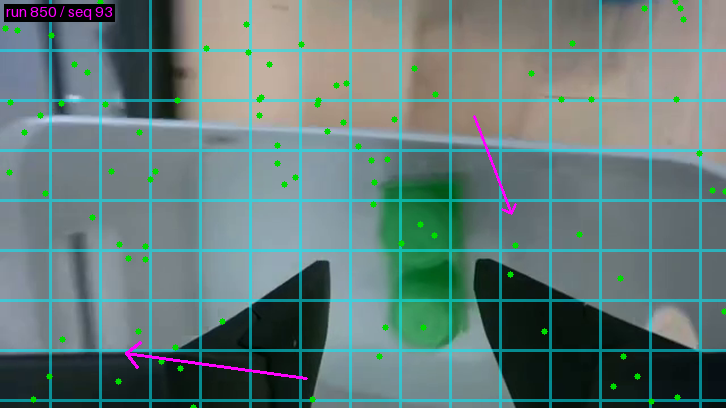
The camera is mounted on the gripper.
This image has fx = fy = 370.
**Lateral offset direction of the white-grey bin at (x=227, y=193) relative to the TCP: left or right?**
Left.

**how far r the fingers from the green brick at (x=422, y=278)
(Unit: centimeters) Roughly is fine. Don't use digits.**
Two centimetres.

